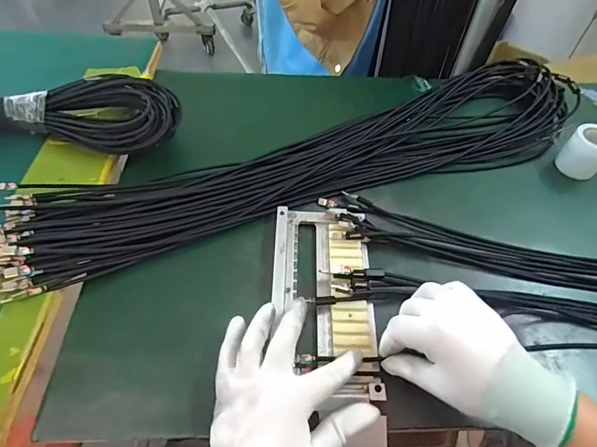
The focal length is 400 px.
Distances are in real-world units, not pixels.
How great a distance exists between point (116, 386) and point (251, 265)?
156mm

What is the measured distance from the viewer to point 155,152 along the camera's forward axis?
0.739 m

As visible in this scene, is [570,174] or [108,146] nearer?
[108,146]

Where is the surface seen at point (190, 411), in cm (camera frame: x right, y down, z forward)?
(-8.8, 15.3, 32.6)

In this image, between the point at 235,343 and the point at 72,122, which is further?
the point at 72,122

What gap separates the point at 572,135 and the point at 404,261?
0.285 metres

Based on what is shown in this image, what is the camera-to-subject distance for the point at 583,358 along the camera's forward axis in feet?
1.221

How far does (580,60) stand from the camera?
144.5 cm

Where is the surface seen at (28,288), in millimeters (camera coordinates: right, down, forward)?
(-241, 58, 362)

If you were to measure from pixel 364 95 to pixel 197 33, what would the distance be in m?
1.676

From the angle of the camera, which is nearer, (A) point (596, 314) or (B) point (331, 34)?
(A) point (596, 314)

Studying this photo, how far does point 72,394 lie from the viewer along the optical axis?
1.084ft

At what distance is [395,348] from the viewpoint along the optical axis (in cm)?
32.9

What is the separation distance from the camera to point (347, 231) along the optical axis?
1.413ft

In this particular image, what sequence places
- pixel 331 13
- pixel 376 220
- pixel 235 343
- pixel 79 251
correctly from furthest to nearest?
pixel 331 13
pixel 376 220
pixel 79 251
pixel 235 343

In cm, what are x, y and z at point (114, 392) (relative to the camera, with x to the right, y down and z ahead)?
(-15.2, 14.0, 33.3)

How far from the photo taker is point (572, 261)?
429 millimetres

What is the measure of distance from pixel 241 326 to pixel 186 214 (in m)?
0.155

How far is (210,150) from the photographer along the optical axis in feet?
2.466

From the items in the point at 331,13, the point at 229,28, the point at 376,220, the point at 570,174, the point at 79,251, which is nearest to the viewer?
the point at 79,251

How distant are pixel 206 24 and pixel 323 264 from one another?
1906 millimetres

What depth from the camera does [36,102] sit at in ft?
1.567

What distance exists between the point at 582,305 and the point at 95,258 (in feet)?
1.616
